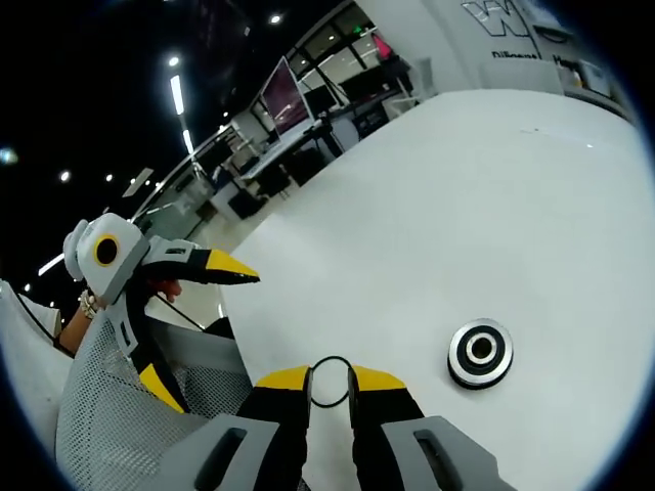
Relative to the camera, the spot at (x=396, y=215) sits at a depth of 9.9 inches.
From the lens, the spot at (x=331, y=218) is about 12.9 inches away.
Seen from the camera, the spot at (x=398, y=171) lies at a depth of 12.8 inches.
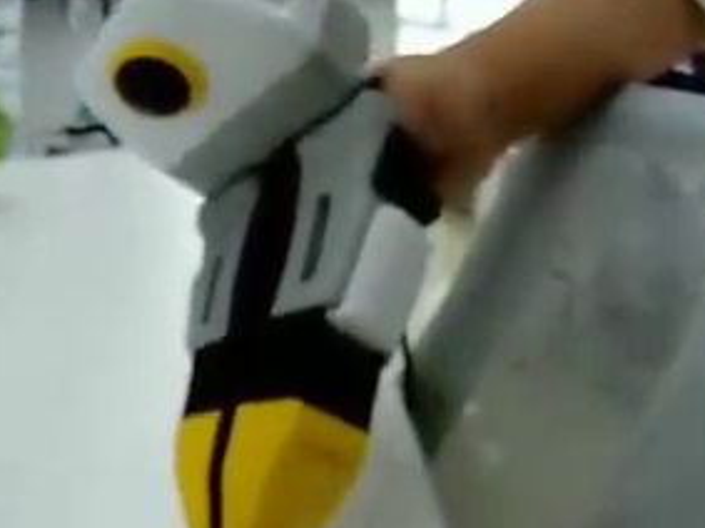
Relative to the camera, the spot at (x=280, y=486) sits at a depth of 4.1 inches.
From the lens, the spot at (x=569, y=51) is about 8.7 inches away.
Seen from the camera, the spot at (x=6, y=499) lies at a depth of 6.1 inches.
